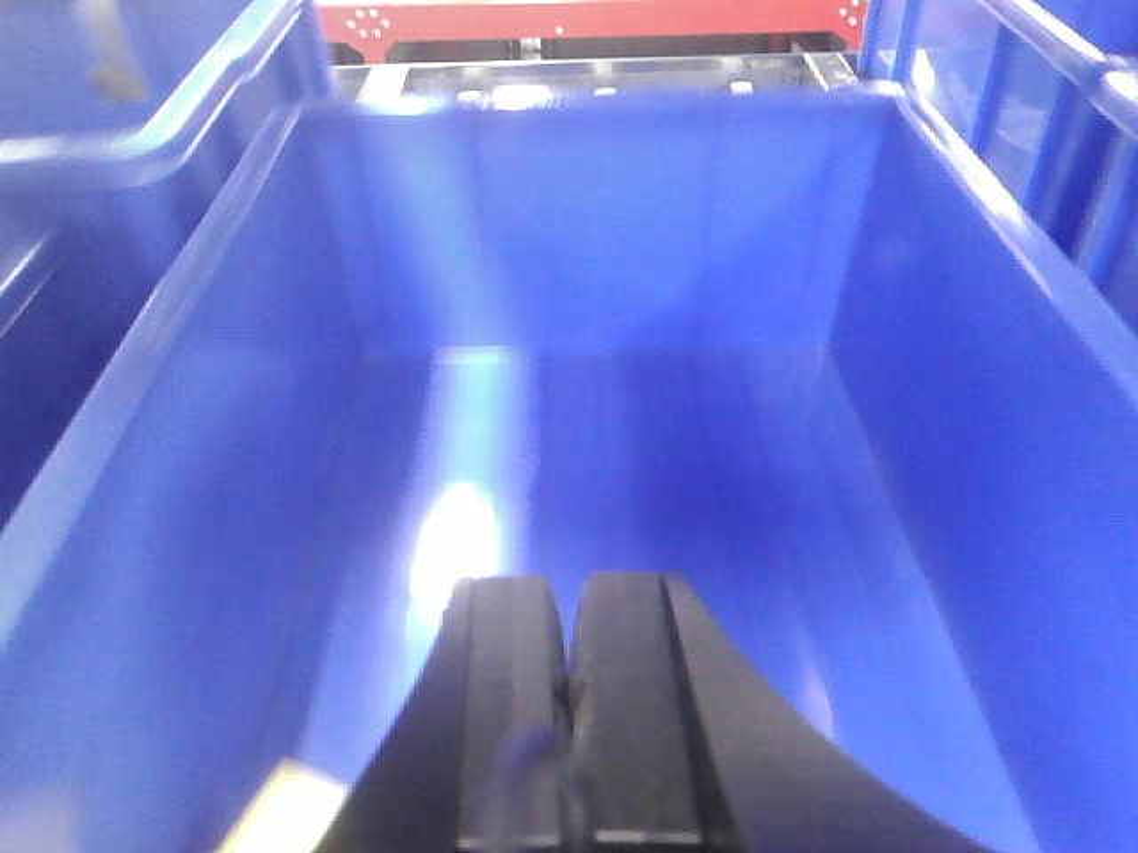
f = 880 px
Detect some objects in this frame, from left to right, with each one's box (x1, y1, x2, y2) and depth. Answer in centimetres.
blue plastic bin: [0, 87, 1138, 853], 57.5 cm
blue plastic bin: [0, 0, 329, 522], 40.4 cm
blue plastic bin: [0, 0, 251, 137], 67.5 cm

